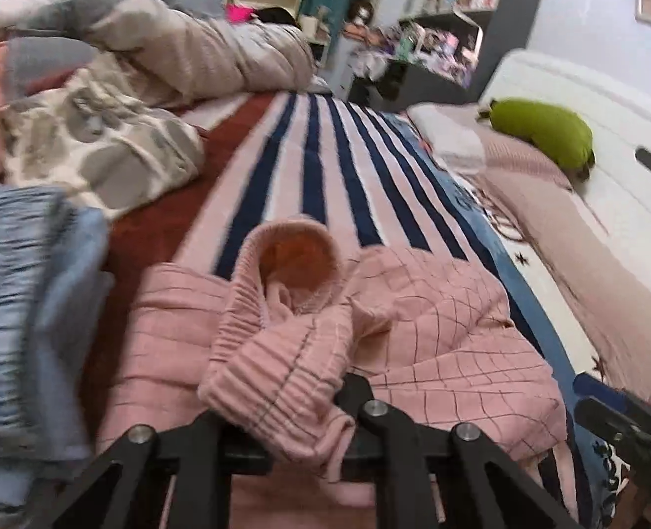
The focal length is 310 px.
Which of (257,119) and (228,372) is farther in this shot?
(257,119)

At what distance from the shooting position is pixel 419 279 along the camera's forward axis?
203 mm

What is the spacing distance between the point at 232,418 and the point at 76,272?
13.2cm

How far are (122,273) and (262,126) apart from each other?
490mm

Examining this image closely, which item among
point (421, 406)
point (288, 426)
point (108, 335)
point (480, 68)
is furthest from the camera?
point (480, 68)

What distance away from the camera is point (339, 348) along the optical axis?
87 millimetres

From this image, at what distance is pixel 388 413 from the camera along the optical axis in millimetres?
76

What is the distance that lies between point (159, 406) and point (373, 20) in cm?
313.6

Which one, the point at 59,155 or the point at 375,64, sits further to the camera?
the point at 375,64

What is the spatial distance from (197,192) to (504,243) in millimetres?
501

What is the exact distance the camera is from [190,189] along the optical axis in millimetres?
311

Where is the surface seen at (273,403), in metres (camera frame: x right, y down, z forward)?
(-0.013, 0.035, 0.070)

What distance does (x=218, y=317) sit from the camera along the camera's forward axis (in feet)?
0.513

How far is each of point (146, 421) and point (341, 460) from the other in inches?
3.49

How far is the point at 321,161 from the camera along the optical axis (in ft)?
1.636

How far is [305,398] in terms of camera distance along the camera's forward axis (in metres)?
0.072

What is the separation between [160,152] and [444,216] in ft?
1.423

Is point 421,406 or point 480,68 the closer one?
point 421,406

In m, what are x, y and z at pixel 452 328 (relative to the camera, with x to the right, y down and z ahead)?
(0.079, 0.039, 0.174)

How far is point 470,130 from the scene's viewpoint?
77.3cm

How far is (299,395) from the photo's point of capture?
7.2 centimetres

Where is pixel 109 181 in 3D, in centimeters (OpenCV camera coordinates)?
(-21.1, -8.5, 23.6)

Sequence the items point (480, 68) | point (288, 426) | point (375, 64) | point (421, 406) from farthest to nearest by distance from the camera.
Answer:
point (375, 64) → point (480, 68) → point (421, 406) → point (288, 426)
